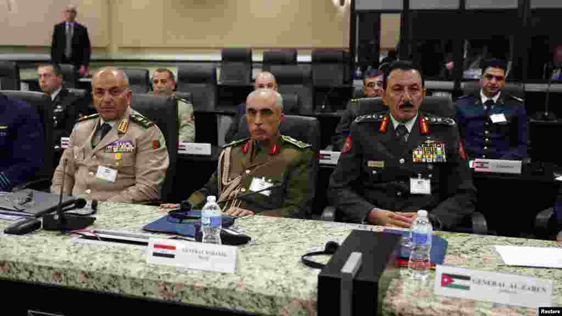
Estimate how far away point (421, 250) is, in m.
1.352
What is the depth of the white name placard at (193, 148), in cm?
357.2
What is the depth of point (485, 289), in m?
1.134
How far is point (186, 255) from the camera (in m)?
1.319
